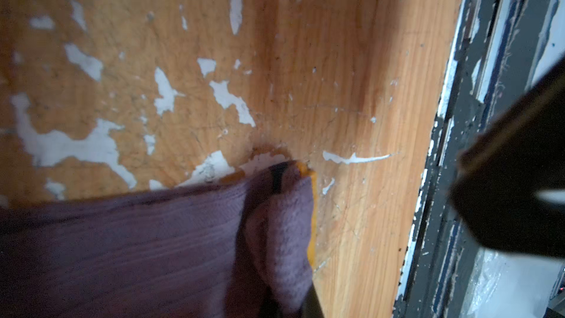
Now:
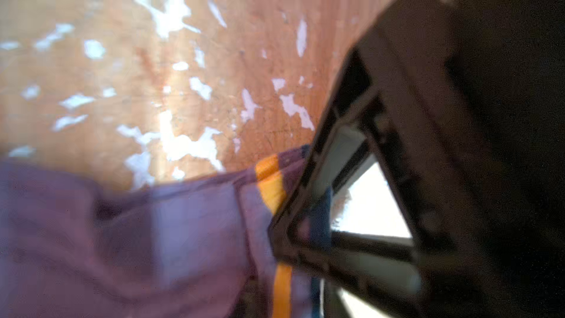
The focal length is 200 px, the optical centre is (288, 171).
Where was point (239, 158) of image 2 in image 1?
[154, 162]
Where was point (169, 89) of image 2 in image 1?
[22, 59]
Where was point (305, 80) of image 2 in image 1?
[242, 65]
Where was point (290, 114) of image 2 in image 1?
[225, 106]
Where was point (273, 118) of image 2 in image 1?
[202, 110]
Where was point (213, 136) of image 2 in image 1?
[111, 132]
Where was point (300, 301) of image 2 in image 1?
moved
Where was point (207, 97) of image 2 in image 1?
[96, 76]
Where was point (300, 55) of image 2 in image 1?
[235, 33]
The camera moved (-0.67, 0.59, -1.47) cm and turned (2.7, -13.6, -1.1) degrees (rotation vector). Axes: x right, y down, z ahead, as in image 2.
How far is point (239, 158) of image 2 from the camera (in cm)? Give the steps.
In image 1: (154, 162)
Lens distortion: small
Without the rotation = (154, 162) rotated by (-2.7, 13.6, 1.1) degrees = (215, 170)
Parallax in x = 215 - 239 = -24 px
Pixels from centre = 215 - 288 = -73 px
Depth = (focal length * move right - pixels from centre * move ahead) / parallax = (200 * (-0.67) - (-73) * (-1.47)) / (-24) = (-134 - 107.31) / (-24) = -241.31 / (-24) = 10.1 cm
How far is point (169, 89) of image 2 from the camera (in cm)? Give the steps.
In image 1: (22, 59)
Lens distortion: small, but non-square pixels can throw off triangulation
Depth by eye ≈ 9.1 cm
